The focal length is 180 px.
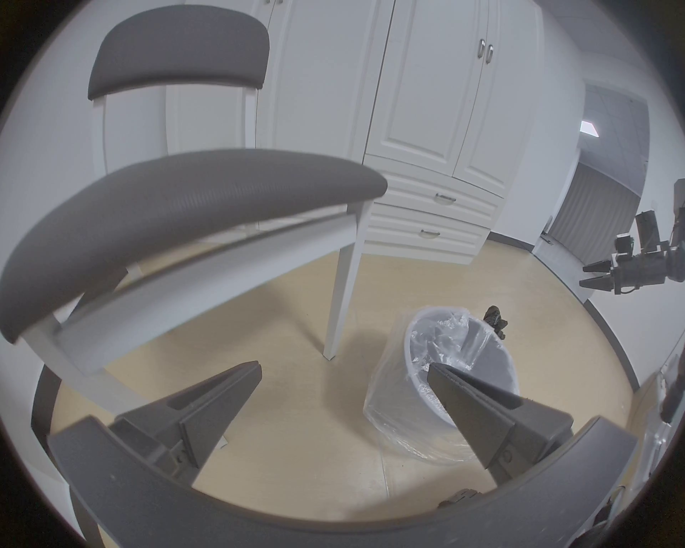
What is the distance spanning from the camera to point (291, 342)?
48.2 cm

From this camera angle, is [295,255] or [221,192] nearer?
[221,192]

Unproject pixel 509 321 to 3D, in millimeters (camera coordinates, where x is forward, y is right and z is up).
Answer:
(667, 783, -219)

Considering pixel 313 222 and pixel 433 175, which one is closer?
pixel 313 222

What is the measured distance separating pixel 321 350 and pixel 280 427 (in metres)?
0.22

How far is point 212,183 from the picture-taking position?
8.5 cm

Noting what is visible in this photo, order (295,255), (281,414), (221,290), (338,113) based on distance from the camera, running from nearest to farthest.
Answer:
(221,290)
(295,255)
(281,414)
(338,113)

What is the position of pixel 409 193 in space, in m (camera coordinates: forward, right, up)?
(0.713, 0.280, 0.339)

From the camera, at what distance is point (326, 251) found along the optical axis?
0.21m

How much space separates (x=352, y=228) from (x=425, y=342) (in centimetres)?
22.1

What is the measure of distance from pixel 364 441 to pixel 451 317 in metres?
0.32

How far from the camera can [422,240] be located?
0.88m

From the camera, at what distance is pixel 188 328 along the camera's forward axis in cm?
44.0

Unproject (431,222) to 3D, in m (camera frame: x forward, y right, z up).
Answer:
(0.807, 0.424, 0.250)

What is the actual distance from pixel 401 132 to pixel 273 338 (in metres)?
0.81

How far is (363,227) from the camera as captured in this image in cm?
24.4

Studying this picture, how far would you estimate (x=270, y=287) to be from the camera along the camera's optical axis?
637mm

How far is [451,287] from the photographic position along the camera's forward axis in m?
0.81

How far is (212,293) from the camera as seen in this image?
12.1 centimetres

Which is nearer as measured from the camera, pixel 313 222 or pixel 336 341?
pixel 313 222

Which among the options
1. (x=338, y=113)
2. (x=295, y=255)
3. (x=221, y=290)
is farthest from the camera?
(x=338, y=113)

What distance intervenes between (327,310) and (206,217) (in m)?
0.54

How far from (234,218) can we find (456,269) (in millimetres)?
1114
